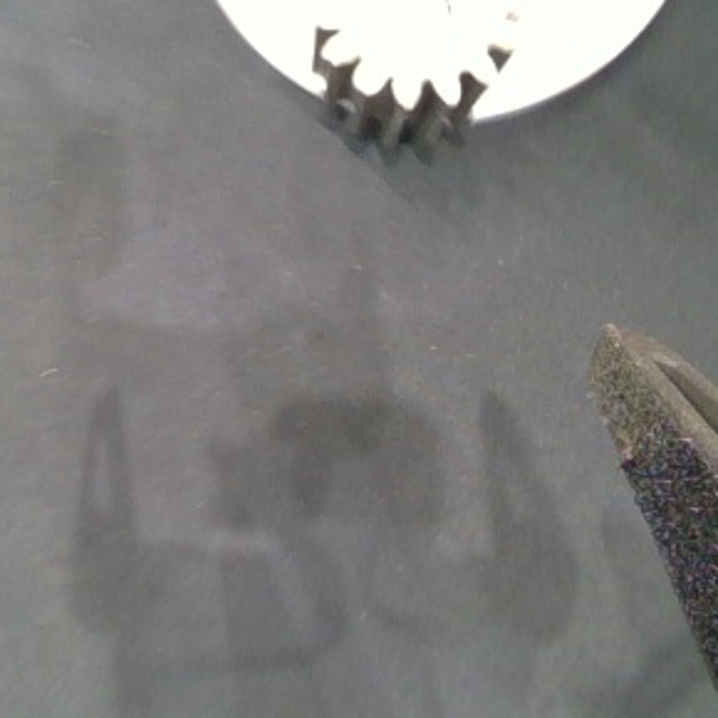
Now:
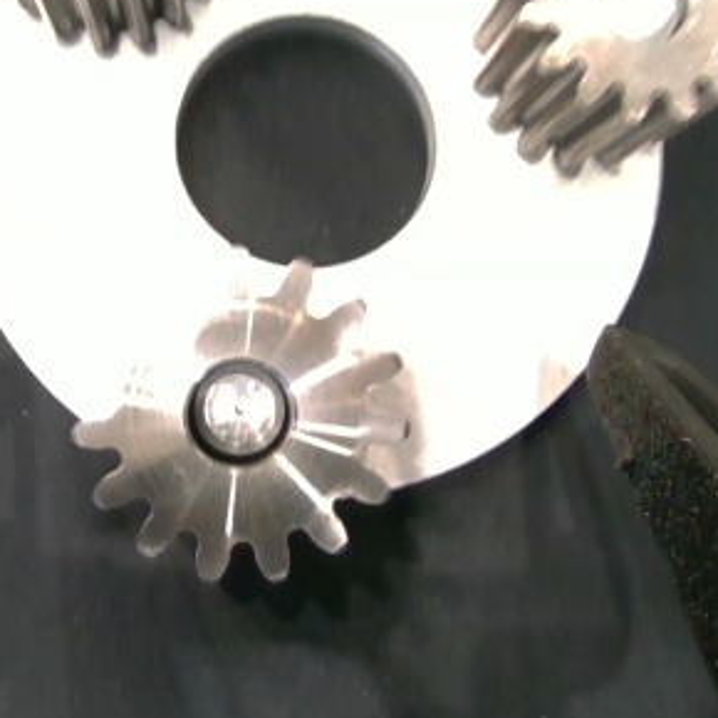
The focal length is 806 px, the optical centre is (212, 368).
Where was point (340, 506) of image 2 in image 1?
[468, 126]
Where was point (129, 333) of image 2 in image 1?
[314, 13]
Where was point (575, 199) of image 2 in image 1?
out of view
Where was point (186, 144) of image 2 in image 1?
out of view
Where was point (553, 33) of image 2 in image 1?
out of view
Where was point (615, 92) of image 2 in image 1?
out of view
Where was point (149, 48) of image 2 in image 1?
out of view
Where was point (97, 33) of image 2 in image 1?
out of view
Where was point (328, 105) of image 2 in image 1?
out of view
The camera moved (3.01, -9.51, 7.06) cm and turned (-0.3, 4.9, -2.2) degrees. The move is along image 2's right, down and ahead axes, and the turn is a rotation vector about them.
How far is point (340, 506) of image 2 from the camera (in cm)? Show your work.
Match in image 1: (468, 126)
Lens distortion: small
With the camera's turn undone = (468, 126) rotated by (0.3, -4.9, 2.2) degrees = (403, 136)
Shift in y = 136 − 506 = -370 px
Pixels from centre = 136 − 368 = -232 px
Depth = (focal length × move down − pixels from centre × move ahead) / shift = (806 × (-9.51) − (-232) × 7.06) / (-370) = (-7665.06 − (-1637.92)) / (-370) = -6027.14 / (-370) = 16.3 cm
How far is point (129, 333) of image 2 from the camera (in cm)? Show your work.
Match in image 1: (314, 13)
Lens distortion: small
With the camera's turn undone = (314, 13) rotated by (0.3, -4.9, 2.2) degrees = (258, 14)
Shift in y = 14 − 333 = -319 px
Pixels from centre = 14 − 368 = -354 px
Depth = (focal length × move down − pixels from centre × move ahead) / shift = (806 × (-9.51) − (-354) × 7.06) / (-319) = (-7665.06 − (-2499.24)) / (-319) = -5165.82 / (-319) = 16.2 cm
